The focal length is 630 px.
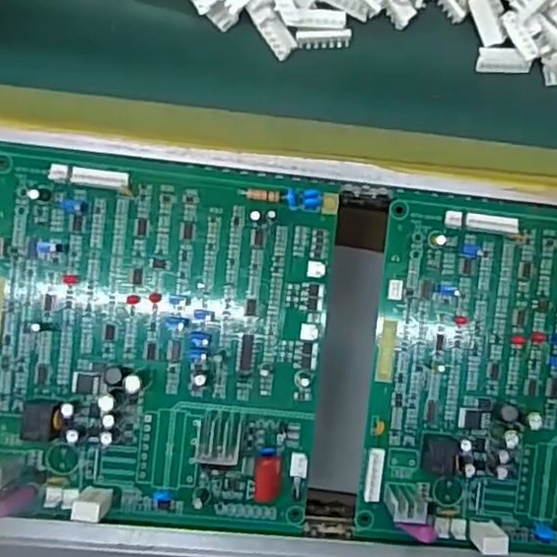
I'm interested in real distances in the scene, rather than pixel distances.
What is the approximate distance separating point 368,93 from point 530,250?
0.403 ft

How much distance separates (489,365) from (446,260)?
6.2 centimetres

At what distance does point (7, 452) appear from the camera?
33.7 centimetres

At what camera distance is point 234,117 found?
32.7 centimetres

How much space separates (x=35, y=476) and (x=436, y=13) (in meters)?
0.32

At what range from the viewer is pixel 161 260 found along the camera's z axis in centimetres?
34.0

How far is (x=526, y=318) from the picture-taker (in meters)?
0.34

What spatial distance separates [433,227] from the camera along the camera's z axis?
33.9 centimetres

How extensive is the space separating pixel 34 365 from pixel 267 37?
0.21 m

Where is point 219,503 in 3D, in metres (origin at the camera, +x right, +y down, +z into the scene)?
(-0.032, 0.121, 0.339)

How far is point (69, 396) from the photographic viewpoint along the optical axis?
33.9 cm

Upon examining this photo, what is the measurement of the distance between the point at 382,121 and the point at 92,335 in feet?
0.64

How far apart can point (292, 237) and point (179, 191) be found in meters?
0.06

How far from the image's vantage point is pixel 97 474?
0.34 meters

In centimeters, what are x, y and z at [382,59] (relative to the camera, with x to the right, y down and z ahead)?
(5.5, -11.5, 33.9)

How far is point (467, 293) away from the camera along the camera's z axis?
1.111 ft

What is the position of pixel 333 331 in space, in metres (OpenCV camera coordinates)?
(0.038, 0.037, 0.433)

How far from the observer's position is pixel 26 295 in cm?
34.1
